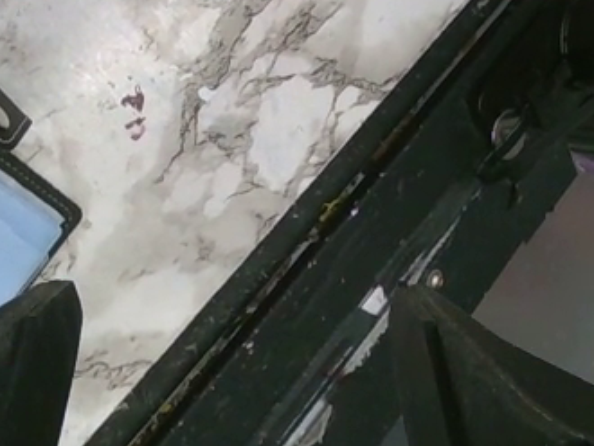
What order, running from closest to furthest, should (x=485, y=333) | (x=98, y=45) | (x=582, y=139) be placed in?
(x=485, y=333)
(x=98, y=45)
(x=582, y=139)

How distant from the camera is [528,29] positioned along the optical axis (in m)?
0.418

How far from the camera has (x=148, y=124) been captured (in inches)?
11.52

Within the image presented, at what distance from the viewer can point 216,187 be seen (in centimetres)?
31.9

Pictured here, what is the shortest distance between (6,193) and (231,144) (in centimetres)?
10.4

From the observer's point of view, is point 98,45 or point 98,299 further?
point 98,299

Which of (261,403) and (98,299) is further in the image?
(261,403)

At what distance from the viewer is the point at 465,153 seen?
0.415 meters

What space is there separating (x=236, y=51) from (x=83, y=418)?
17.3 centimetres

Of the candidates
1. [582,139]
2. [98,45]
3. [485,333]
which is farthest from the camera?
[582,139]

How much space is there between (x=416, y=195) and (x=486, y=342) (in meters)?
0.295

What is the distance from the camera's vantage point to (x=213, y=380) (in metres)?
0.342

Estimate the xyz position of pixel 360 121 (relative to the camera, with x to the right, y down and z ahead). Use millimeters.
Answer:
(32, -52, 363)

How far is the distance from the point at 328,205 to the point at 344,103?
53 millimetres

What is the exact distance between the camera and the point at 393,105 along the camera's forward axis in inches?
14.80

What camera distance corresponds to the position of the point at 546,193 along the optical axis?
467mm

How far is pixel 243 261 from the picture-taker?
33.6 cm

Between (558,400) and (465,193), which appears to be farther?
(465,193)

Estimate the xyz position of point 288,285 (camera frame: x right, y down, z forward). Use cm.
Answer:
(-0.4, 3.1, 35.9)

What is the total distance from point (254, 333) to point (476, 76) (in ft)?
0.640

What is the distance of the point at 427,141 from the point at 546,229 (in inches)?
5.15

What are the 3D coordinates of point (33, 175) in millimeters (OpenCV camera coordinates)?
(-101, -18, 264)

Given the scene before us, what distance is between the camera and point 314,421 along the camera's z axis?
0.380m
